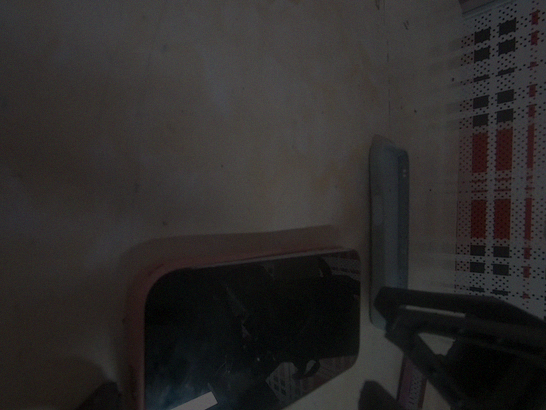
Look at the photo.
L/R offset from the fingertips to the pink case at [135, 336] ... left 3cm
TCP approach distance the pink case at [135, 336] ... 1cm
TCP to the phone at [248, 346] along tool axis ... 3cm
